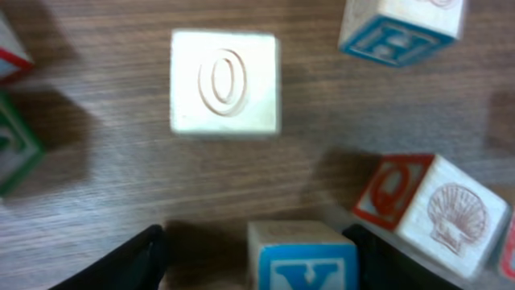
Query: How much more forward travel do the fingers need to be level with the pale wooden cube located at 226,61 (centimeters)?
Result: 1.4 centimeters.
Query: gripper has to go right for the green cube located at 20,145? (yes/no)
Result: No.
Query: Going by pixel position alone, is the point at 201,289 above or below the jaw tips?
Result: Below.
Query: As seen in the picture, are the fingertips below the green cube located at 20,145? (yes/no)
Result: Yes.
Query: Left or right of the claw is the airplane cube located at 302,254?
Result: Right.
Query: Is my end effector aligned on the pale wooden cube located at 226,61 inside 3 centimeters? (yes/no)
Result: No.
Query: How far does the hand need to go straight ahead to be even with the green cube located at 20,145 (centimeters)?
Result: 0.7 centimeters.
